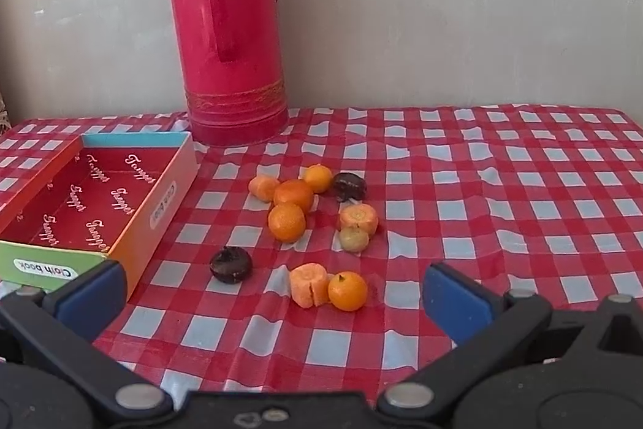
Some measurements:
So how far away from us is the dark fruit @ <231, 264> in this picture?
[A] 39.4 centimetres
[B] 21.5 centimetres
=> A
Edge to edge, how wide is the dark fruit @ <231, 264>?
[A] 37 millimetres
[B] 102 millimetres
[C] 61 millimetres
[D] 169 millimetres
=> A
